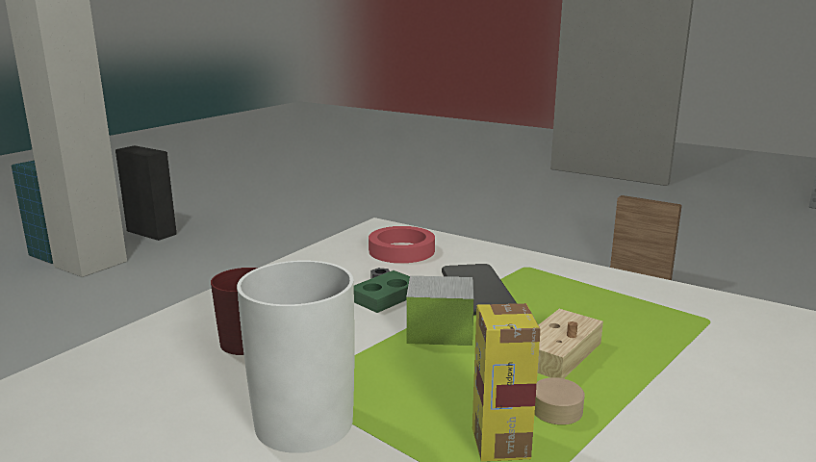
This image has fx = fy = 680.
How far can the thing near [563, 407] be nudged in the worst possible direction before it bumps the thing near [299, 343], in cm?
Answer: 17 cm
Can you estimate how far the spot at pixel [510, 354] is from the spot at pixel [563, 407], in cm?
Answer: 12 cm
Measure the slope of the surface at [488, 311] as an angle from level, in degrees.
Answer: 0°
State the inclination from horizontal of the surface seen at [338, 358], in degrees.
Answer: 89°
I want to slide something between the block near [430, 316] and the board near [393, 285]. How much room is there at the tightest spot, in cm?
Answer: 4 cm
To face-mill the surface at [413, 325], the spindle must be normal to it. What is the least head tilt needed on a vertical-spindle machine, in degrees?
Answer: 90°
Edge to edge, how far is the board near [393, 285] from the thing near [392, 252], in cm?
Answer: 7 cm
